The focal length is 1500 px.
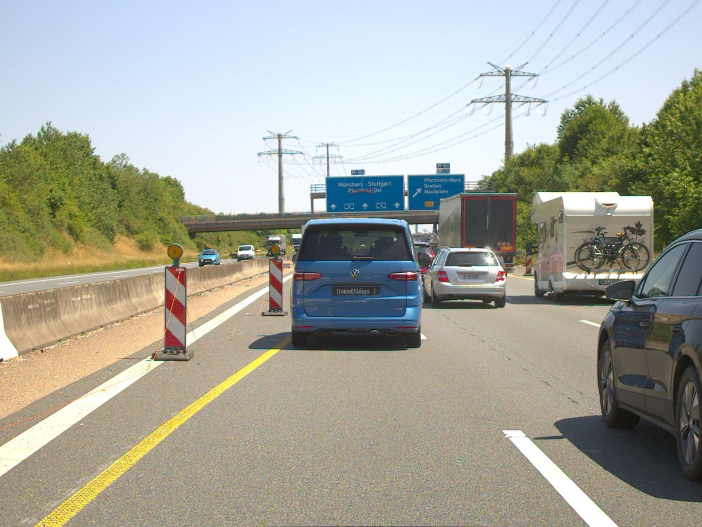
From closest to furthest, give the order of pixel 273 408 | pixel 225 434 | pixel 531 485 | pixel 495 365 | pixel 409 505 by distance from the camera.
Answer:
pixel 409 505
pixel 531 485
pixel 225 434
pixel 273 408
pixel 495 365

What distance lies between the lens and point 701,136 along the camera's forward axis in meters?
77.9

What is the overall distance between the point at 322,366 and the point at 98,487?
905 centimetres

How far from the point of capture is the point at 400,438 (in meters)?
11.6

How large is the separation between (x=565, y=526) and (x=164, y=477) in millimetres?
2852

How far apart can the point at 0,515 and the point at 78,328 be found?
15.8m

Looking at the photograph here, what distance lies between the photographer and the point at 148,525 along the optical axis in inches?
321

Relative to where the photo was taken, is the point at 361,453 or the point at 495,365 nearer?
the point at 361,453

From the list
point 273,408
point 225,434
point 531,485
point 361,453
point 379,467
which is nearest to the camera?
point 531,485

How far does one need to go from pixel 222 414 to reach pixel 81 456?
254 cm

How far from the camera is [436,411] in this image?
44.4 ft

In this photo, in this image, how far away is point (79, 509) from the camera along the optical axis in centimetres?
854

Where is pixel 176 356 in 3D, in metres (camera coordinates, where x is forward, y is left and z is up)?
(19.26, 2.24, -1.19)

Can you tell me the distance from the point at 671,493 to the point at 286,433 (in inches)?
145

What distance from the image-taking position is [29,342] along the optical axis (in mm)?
20324

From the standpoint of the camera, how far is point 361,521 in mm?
8186

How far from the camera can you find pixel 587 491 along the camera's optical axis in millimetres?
9115

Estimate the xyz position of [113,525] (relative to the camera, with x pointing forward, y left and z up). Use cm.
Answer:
(804, 127, -139)

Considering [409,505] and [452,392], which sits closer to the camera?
[409,505]

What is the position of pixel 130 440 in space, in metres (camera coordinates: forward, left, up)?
(11.40, 1.67, -1.33)

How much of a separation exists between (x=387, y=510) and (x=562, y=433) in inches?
147

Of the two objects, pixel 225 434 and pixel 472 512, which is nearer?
pixel 472 512

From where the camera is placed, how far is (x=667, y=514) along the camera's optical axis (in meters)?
8.41
